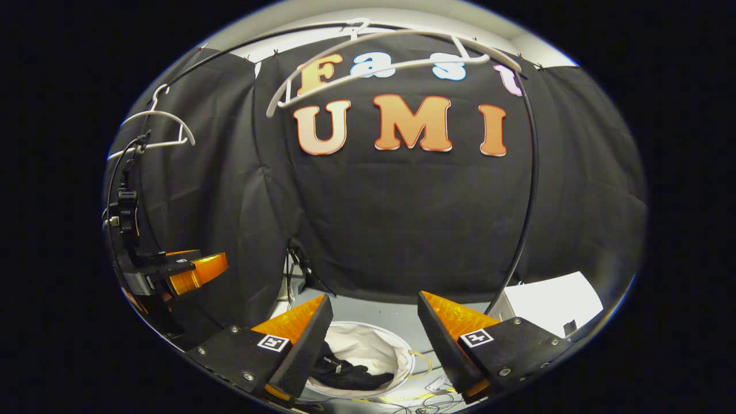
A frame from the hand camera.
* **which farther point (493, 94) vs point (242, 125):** Point (242, 125)
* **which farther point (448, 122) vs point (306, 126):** Point (306, 126)
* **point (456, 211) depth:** 82.0 centimeters
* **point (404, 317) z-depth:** 88.0 centimeters
